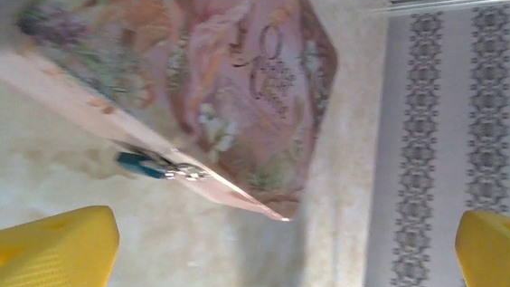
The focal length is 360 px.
Question: Hit the padlock at x=149, y=166 sideways toward the nearest side edge of the frame. Which way is that, right or left?
Answer: Left.

Question: If you kept only the pixel columns with index above width / 2, would the padlock at x=149, y=166 still be visible?
Answer: No.

